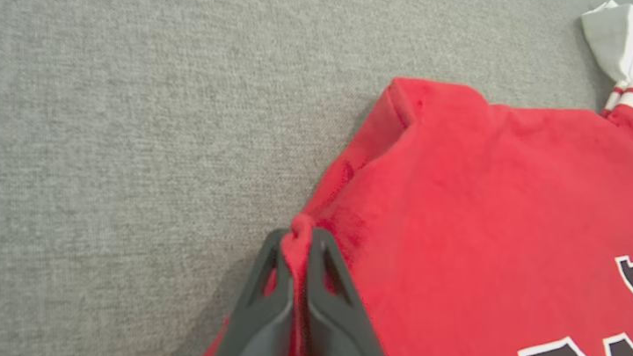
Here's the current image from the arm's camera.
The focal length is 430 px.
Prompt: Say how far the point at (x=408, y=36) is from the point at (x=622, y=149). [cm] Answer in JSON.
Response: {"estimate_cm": 13.1}

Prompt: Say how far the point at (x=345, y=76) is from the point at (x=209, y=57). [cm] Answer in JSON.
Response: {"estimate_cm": 5.0}

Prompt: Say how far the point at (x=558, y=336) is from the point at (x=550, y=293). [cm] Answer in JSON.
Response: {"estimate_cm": 1.6}

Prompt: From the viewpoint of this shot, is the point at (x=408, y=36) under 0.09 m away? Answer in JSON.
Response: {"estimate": false}

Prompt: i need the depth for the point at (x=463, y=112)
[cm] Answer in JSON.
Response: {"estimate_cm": 17.0}

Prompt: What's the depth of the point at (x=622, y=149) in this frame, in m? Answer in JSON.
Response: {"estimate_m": 0.229}

